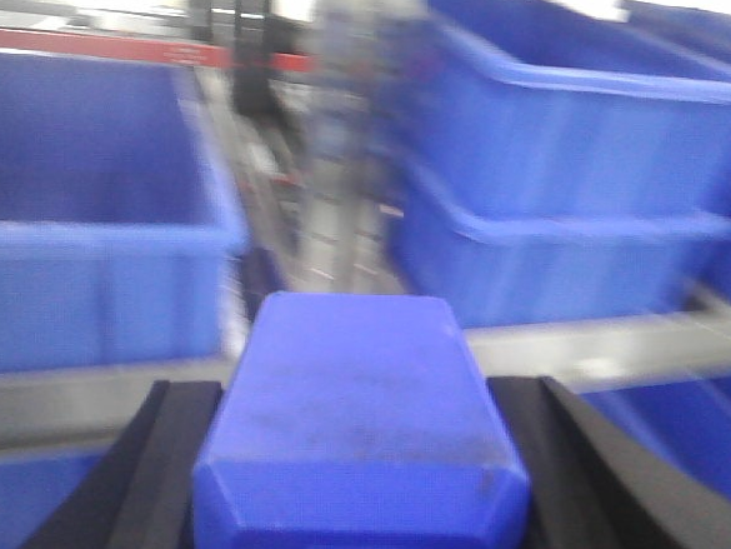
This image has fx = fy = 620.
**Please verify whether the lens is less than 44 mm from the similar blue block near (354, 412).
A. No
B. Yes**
A.

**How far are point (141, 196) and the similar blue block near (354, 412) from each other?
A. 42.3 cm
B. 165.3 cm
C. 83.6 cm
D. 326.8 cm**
C.

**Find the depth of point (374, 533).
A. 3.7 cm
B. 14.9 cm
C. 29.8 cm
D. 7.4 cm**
D.

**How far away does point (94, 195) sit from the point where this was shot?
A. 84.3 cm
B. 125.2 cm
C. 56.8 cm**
A.

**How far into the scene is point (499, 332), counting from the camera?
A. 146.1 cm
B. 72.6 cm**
B.

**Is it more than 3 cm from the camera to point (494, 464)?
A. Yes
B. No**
A.

